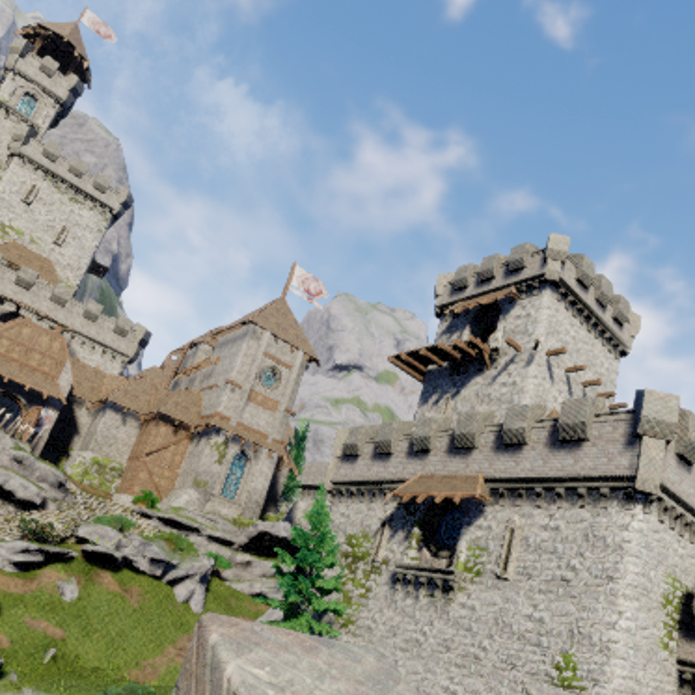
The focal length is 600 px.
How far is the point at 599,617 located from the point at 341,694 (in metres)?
20.6

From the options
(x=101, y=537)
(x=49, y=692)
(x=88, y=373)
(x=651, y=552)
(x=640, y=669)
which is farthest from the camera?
(x=88, y=373)

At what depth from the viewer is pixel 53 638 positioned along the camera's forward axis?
88.2ft

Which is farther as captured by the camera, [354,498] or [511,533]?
[354,498]

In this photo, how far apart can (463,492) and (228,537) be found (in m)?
22.3

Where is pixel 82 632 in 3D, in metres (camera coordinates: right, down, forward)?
(-12.42, 13.66, 28.05)

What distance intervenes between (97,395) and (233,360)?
11.4 m

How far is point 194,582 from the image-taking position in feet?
115

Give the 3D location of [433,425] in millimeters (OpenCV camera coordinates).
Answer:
(4540, 4231, 30457)

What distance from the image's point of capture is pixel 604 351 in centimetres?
4132

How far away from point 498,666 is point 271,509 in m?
32.0

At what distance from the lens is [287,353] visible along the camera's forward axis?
51.6 meters

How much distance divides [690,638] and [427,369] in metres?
26.3

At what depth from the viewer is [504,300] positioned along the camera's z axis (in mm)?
40915

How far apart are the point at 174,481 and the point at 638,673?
3648 centimetres

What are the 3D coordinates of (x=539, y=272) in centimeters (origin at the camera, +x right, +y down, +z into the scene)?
(1262, -460, 3878)

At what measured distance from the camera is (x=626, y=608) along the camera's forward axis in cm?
1907

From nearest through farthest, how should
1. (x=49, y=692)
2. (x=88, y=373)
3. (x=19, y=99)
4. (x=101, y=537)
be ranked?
1. (x=49, y=692)
2. (x=101, y=537)
3. (x=88, y=373)
4. (x=19, y=99)

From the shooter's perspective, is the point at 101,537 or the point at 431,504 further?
the point at 101,537

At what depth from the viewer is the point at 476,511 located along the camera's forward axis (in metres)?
26.5

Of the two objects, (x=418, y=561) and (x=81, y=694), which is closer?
(x=81, y=694)

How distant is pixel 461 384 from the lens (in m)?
40.1

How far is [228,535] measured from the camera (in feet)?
139
